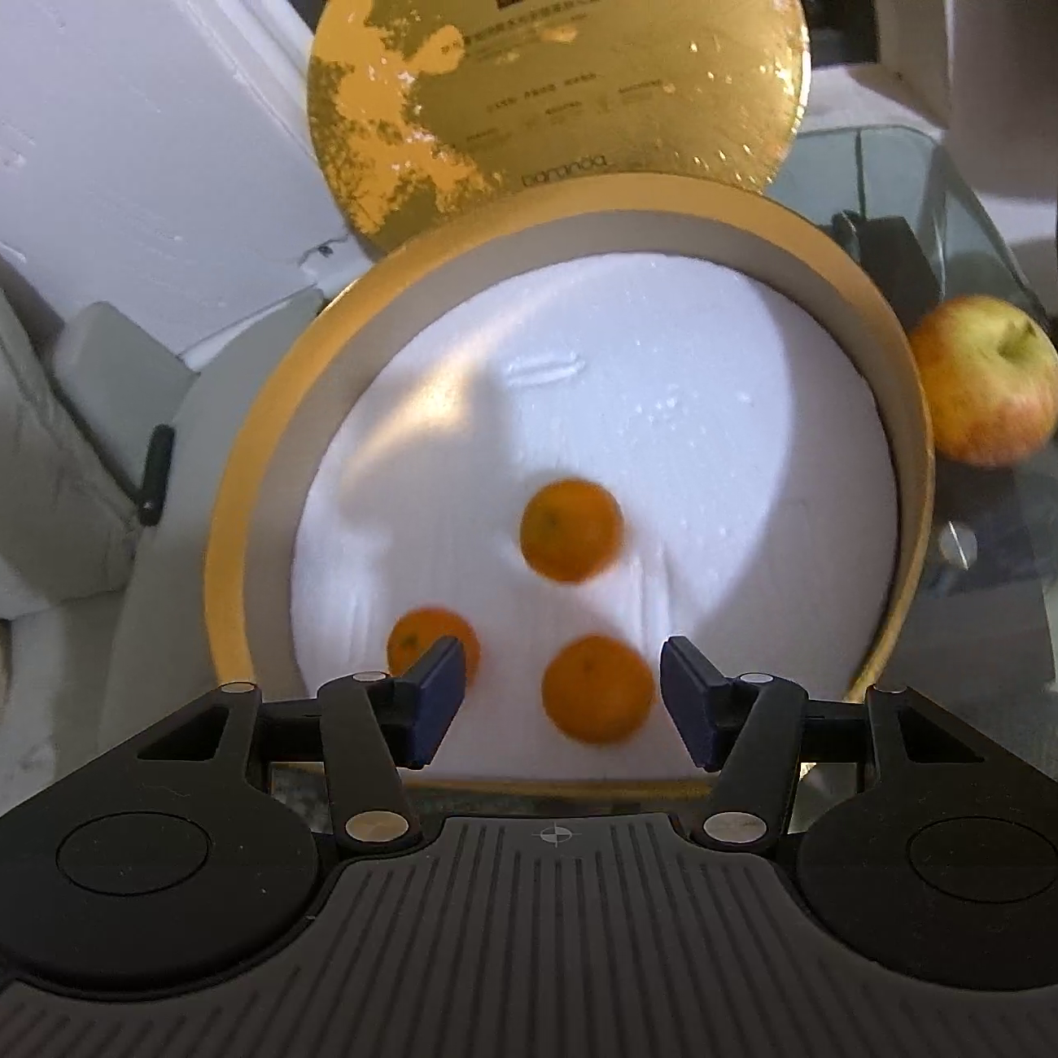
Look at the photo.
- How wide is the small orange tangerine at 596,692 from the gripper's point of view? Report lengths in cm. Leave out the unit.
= 4.4
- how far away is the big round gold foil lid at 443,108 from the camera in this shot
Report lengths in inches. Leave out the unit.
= 13.8
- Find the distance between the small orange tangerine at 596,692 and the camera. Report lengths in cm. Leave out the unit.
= 22.8
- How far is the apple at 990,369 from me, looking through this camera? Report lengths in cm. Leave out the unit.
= 20.2
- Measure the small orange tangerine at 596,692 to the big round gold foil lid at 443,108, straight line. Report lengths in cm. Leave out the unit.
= 38.7
